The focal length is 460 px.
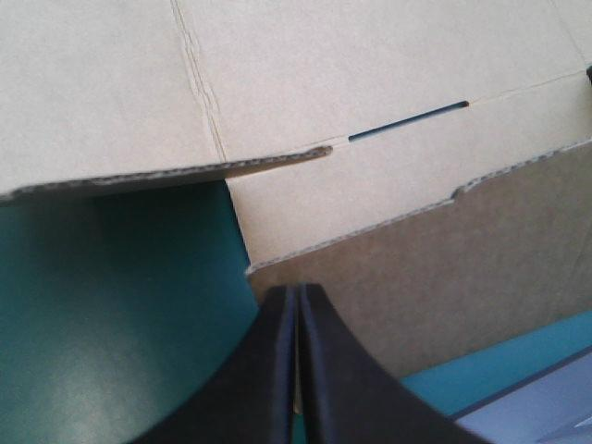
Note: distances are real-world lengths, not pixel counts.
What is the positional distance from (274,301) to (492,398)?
141 mm

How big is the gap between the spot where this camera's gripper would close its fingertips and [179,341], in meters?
0.10

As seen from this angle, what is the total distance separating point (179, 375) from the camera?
19.7cm

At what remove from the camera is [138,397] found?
19.5cm

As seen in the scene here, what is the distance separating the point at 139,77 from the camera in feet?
0.73

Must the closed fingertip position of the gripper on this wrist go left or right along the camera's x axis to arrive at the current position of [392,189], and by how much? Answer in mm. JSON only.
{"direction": "right", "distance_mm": 46}

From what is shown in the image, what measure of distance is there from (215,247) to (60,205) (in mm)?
73

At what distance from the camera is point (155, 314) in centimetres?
20.1

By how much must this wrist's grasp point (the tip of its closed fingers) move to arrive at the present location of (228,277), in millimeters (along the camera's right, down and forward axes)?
(-31, 4, 85)

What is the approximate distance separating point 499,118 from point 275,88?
0.11 m

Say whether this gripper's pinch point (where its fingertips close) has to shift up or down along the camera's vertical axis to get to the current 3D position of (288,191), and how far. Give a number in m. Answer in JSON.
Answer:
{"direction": "up", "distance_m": 0.035}

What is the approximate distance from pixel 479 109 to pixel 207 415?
20.5 centimetres

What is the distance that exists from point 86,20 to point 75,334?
15.0 centimetres

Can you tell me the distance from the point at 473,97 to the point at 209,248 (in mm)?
147

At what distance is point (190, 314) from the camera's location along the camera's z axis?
0.20 m

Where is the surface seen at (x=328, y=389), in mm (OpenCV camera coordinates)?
(6, 30, 72)

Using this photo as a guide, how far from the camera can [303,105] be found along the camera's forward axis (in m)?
0.22

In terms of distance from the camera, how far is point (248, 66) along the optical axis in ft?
0.75

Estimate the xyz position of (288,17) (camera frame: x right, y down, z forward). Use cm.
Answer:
(-0.2, -9.2, 23.3)

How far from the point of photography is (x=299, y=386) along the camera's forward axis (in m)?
0.11

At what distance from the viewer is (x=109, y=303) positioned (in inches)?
7.94

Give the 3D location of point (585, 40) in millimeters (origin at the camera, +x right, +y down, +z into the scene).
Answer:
(147, -80, 233)
